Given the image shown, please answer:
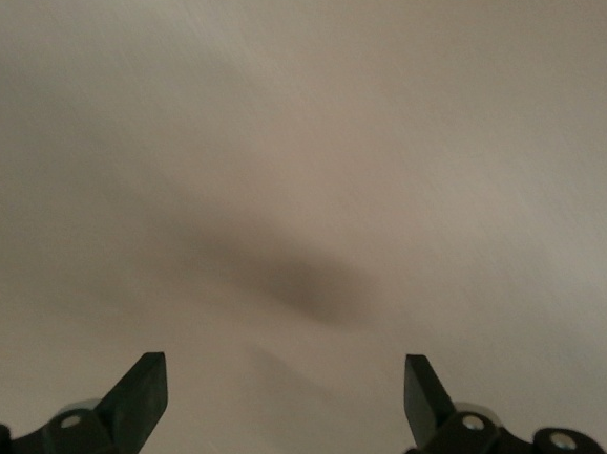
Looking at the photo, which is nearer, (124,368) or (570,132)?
(570,132)

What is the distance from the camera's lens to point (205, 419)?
0.696ft

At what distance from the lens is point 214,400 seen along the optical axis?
8.26 inches

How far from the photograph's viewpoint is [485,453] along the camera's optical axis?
9.3cm

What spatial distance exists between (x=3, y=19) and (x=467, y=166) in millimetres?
219

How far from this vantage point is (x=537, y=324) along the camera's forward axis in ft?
0.634

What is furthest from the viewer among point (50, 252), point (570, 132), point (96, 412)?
point (50, 252)

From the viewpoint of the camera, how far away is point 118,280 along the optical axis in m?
0.201

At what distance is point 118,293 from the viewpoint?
0.203m

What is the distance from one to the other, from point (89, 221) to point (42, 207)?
0.95 inches

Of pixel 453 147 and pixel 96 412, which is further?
pixel 453 147

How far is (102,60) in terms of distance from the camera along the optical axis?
0.602 feet

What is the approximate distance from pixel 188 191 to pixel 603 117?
0.189 metres

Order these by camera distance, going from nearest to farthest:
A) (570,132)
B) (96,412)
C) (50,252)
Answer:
(96,412), (570,132), (50,252)

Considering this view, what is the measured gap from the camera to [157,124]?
187mm

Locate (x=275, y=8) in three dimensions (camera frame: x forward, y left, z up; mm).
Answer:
(175, 12, 95)

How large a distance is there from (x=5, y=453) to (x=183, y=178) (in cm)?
12.1

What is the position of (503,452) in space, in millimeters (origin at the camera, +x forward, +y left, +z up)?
(99, -49, -56)

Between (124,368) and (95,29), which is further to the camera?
(124,368)

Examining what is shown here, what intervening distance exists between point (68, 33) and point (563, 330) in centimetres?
26.9

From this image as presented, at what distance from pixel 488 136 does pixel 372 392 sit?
5.33 inches

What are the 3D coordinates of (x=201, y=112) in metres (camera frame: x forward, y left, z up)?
(0.185, 0.046, 0.052)

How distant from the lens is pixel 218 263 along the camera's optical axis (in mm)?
197
